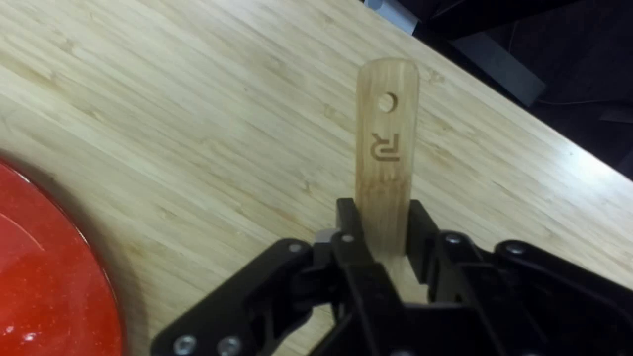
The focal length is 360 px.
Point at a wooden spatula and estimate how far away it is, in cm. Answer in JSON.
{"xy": [387, 83], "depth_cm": 13.9}
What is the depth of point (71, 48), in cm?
21.6
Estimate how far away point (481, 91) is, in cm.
21.5
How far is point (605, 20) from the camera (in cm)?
103.5
